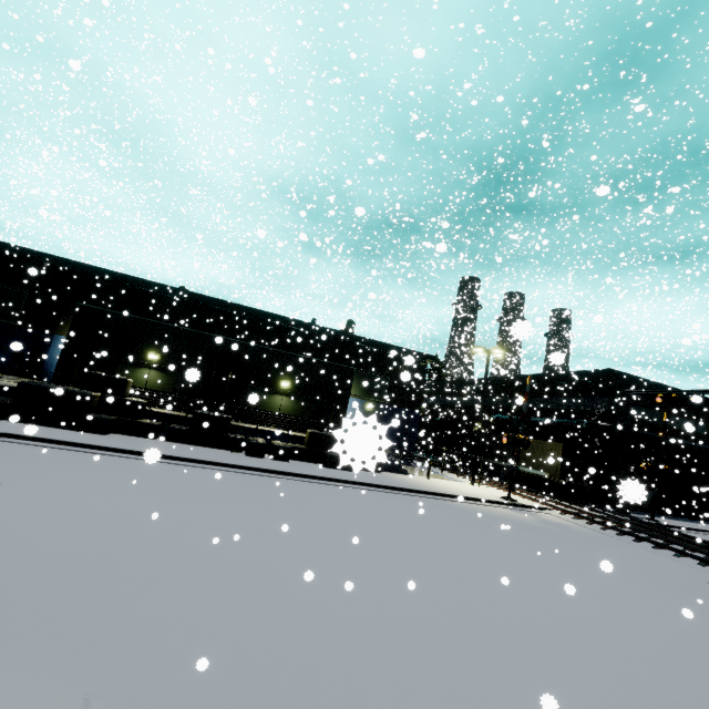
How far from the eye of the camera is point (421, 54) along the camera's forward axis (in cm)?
204

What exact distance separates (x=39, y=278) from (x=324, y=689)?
33973 mm

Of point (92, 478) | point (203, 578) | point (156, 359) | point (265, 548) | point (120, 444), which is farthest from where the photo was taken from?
point (156, 359)

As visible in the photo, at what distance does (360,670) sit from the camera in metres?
4.73

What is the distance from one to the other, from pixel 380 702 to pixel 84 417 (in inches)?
714

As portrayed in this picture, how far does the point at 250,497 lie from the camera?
39.5ft

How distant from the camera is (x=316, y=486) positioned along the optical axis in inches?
624

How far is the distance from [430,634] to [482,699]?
4.46ft

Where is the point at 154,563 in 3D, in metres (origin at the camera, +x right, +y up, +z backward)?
(-3.67, -3.83, -6.50)

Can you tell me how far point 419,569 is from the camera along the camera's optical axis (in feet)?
28.1

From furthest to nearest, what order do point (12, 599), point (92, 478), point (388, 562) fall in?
point (92, 478) → point (388, 562) → point (12, 599)

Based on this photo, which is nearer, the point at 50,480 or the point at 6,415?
the point at 50,480

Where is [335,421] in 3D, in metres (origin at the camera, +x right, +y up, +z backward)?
(-1.32, -4.56, -24.09)

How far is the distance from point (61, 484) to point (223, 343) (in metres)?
13.3

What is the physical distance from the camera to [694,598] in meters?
10.4

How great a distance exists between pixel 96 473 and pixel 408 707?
1147cm

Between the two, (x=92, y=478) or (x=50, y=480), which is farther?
(x=92, y=478)

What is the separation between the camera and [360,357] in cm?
3425

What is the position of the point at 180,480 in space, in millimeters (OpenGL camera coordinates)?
(-6183, -4456, -12562)

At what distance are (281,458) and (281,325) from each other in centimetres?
1514

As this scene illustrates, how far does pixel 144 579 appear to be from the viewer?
590cm

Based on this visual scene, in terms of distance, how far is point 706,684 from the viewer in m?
6.02

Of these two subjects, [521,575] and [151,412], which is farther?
[151,412]
